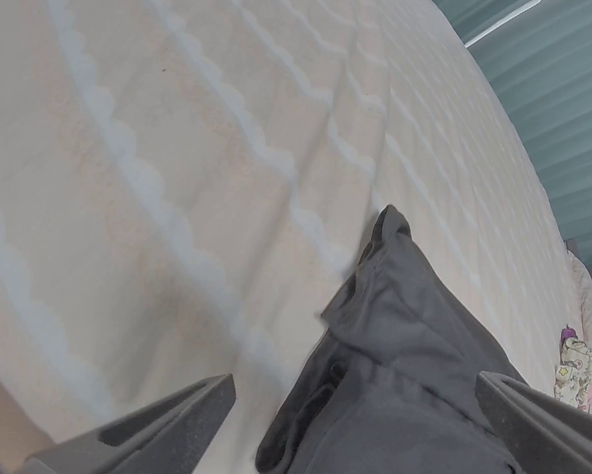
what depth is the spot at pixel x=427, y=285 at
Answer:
192 millimetres
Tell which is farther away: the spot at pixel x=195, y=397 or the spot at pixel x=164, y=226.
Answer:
the spot at pixel x=164, y=226
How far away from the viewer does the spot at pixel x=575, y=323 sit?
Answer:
646 millimetres
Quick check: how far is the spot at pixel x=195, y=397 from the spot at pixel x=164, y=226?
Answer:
84 millimetres
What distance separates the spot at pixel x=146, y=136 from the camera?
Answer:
136 millimetres
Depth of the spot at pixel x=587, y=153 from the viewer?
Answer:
869 millimetres
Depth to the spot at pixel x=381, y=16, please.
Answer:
391 millimetres
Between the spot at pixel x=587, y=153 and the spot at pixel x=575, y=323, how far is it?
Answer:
1001 millimetres
